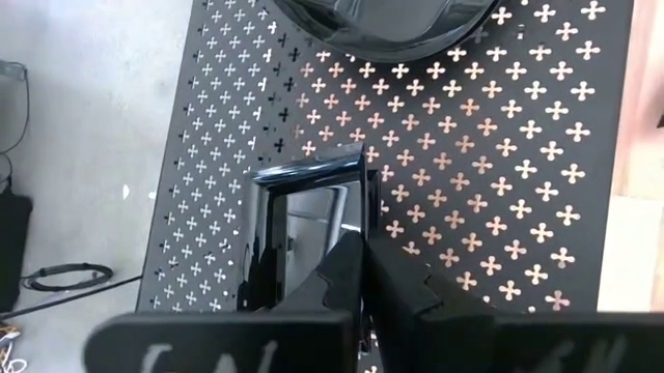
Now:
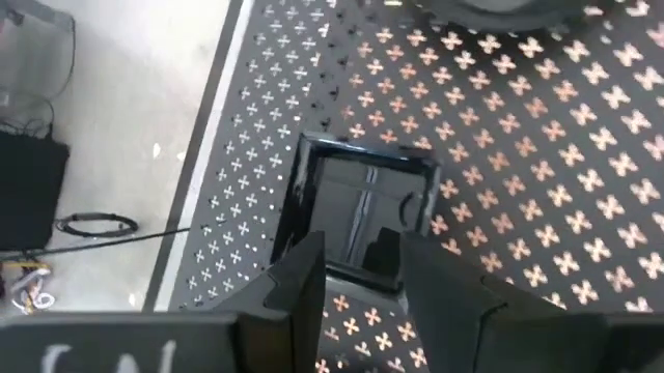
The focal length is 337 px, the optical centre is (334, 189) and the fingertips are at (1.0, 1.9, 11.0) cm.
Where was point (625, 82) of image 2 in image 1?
[540, 75]
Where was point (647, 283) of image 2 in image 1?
[559, 273]
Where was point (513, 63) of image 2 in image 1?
[440, 70]
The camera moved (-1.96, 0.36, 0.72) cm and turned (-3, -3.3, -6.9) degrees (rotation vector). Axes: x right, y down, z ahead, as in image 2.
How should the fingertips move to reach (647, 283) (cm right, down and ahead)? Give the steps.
Same point in image 1: (559, 273)
Lens distortion: small
With the camera's turn undone = (559, 273) rotated by (3, 3.3, 6.9) degrees = (574, 286)
Disparity in x = 574 − 647 = -73 px
Pixels from centre = 574 − 334 = 240 px
Depth = (focal length × move right − pixels from centre × move ahead) ÷ disparity = (337 × (-1.96) − 240 × 0.72) ÷ (-73) = (-660.52 − 172.8) ÷ (-73) = -833.32 ÷ (-73) = 11.4 cm
Right of the camera = (x − centre x) × depth ÷ focal length = (647 − 334) × 11.4 ÷ 337 = 10.6 cm
Down from the camera = (y − centre y) × depth ÷ focal length = (283 − 189) × 11.4 ÷ 337 = 3.2 cm
Offset = (right, down, depth) − fingertips = (10.6, 3.2, 11.4) − (1.0, 1.9, 11.0) = (9.6, 1.3, 0.4) cm
Would the fingertips close on that exact spot? no
